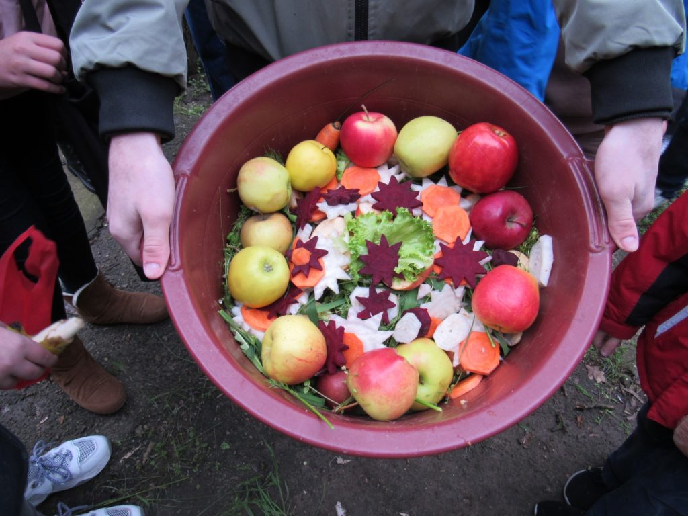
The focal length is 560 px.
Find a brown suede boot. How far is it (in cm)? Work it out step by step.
Location: (117, 305)
Endpoints: (72, 297), (166, 312)
Size in pixels = sqrt((166 - 72)**2 + (312 - 297)**2) = 95 px
Physical size ~ 19.4 cm
Depth = focal length * physical size / size in pixels = 560 * 19.4 / 95 = 114.4 cm
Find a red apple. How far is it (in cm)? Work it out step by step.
Location: (383, 383)
Endpoints: (363, 353), (403, 414)
Size in pixels = sqrt((403 - 363)**2 + (414 - 353)**2) = 73 px
Physical size ~ 8.4 cm
Depth = focal length * physical size / size in pixels = 560 * 8.4 / 73 = 64.4 cm
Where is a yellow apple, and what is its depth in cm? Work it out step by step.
Location: (293, 349)
Endpoints: (285, 382), (301, 315)
Size in pixels = sqrt((301 - 285)**2 + (382 - 315)**2) = 69 px
Physical size ~ 8.3 cm
Depth = focal length * physical size / size in pixels = 560 * 8.3 / 69 = 67.4 cm
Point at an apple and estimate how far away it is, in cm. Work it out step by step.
Location: (428, 369)
Endpoints: (419, 338), (437, 401)
Size in pixels = sqrt((437 - 419)**2 + (401 - 338)**2) = 66 px
Physical size ~ 8.1 cm
Depth = focal length * physical size / size in pixels = 560 * 8.1 / 66 = 68.7 cm
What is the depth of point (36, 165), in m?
0.853
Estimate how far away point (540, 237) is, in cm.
76.0
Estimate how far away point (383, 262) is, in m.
0.751
